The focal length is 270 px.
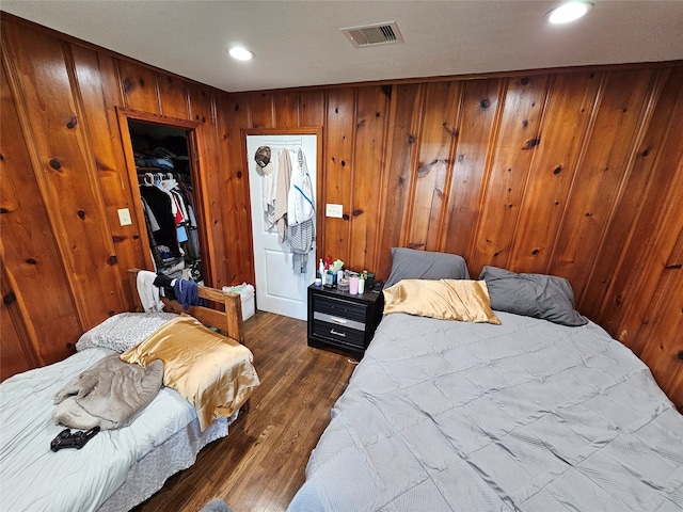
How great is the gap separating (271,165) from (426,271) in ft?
5.87

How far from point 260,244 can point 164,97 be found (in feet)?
4.97

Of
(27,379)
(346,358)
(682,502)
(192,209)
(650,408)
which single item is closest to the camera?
(682,502)

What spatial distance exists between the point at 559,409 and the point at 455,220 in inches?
57.9

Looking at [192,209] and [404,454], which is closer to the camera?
[404,454]

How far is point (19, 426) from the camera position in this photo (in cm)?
117

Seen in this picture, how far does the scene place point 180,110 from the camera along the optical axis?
225cm

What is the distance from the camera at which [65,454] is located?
3.55ft

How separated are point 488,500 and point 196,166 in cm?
292

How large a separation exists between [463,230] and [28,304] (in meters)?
2.96

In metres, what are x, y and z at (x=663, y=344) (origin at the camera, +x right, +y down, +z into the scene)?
(1.81, 0.49, 1.50)

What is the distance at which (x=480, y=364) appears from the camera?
143 cm

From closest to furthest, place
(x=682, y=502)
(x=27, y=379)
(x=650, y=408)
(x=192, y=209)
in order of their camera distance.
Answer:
(x=682, y=502) → (x=650, y=408) → (x=27, y=379) → (x=192, y=209)

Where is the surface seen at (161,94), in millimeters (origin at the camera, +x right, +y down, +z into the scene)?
(-1400, -1259, 2082)

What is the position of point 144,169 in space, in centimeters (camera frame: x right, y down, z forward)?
(-197, -87, 267)

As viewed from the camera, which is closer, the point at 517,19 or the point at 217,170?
the point at 517,19

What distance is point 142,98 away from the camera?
1965mm

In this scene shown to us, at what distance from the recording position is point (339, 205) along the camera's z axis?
257 cm

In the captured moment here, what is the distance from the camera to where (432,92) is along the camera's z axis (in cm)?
209

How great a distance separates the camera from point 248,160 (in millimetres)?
2775

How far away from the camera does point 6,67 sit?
1.35 m

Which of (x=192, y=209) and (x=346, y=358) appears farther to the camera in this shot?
(x=192, y=209)

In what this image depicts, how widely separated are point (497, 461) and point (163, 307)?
86.3 inches
